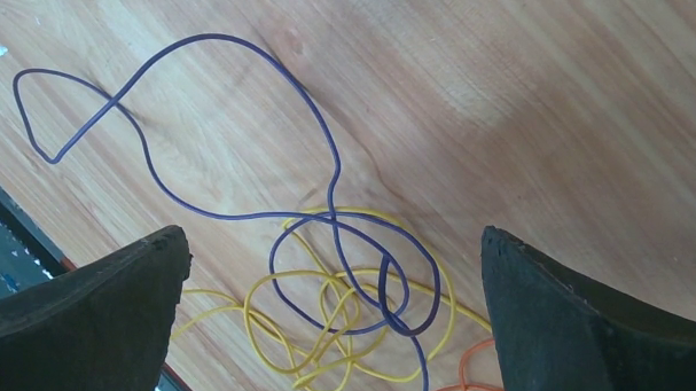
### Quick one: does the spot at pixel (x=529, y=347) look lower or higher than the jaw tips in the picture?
The spot at pixel (x=529, y=347) is lower in the picture.

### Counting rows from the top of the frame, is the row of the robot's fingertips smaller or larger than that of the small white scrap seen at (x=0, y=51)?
The row number is larger for the robot's fingertips.

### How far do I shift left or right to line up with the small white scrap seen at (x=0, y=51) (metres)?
0.182 m to the left, approximately.

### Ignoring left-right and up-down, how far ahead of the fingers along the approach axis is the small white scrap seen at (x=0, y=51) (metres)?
Approx. 0.139 m.

